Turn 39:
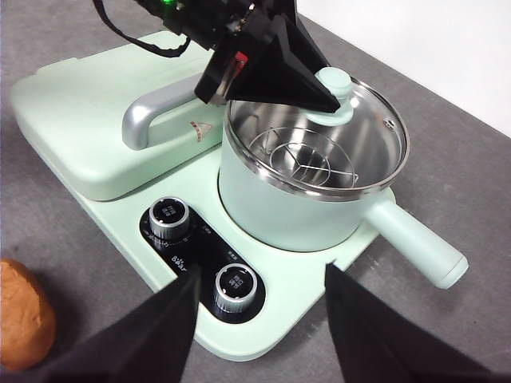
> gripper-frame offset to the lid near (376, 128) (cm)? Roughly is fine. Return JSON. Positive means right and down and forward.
{"right_cm": 10, "down_cm": -1, "forward_cm": 22}
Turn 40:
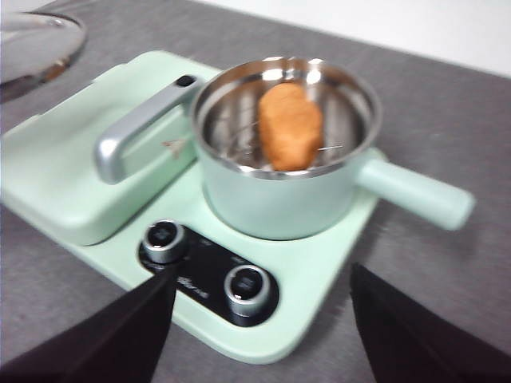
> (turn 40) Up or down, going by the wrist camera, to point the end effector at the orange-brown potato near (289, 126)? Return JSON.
{"answer": "up"}
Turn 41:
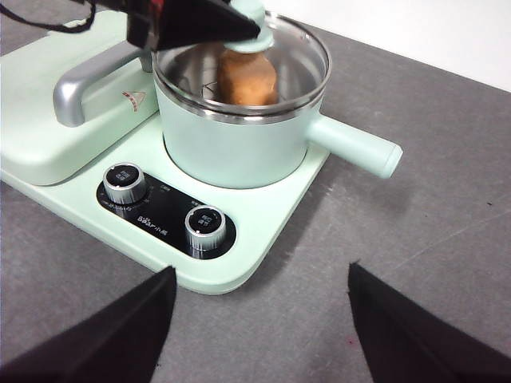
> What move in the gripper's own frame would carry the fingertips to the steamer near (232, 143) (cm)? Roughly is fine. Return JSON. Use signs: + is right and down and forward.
{"right_cm": -2, "down_cm": 0, "forward_cm": 19}
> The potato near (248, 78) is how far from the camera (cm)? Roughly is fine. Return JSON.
{"answer_cm": 32}
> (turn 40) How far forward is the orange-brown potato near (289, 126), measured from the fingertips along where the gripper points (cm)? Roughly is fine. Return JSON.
{"answer_cm": 19}
